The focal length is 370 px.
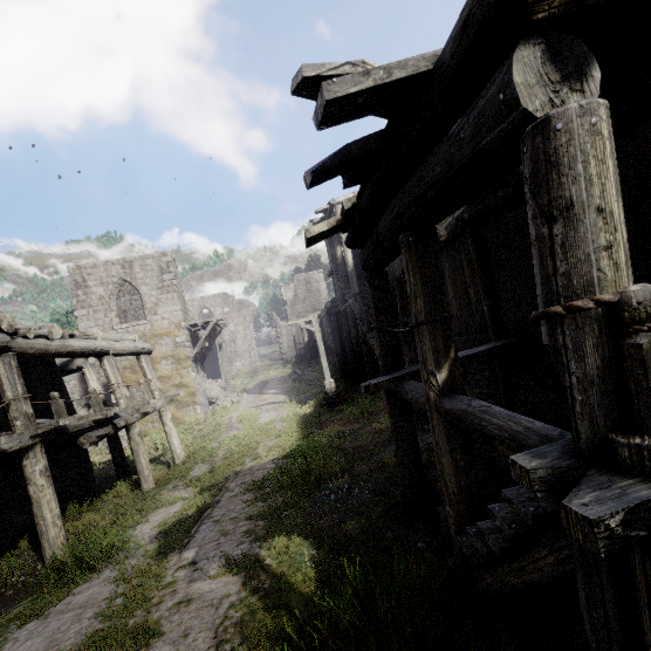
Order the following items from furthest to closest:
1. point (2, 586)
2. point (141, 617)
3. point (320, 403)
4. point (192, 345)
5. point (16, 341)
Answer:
point (192, 345) → point (320, 403) → point (16, 341) → point (2, 586) → point (141, 617)

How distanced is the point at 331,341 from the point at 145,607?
86.6 feet

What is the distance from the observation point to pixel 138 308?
29843 mm

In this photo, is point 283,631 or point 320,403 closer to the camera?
point 283,631

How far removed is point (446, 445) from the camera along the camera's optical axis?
4.02 m

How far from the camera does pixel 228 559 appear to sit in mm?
6014

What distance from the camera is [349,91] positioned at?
244 centimetres

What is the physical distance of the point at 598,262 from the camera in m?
1.76

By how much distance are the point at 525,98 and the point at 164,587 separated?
7298 millimetres

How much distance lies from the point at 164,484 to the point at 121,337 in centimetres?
610

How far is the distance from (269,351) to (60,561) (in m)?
60.7

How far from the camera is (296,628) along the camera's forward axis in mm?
4283

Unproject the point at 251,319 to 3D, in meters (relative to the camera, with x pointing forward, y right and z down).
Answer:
(49.55, -9.65, -0.91)

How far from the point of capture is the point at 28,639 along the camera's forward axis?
5.27m

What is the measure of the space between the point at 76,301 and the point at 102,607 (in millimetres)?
22903

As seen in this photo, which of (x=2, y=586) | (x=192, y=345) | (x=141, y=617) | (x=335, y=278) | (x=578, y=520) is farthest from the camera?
(x=192, y=345)

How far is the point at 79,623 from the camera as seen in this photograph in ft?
17.7

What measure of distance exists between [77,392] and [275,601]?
25.0 meters

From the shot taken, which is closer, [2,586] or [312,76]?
[312,76]

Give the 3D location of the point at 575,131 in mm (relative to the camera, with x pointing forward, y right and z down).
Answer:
(1795, 1260, -976)

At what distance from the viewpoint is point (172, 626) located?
15.6 feet

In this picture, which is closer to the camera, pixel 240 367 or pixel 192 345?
pixel 192 345

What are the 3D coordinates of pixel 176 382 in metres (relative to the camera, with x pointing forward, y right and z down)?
(24.40, -9.43, 3.57)
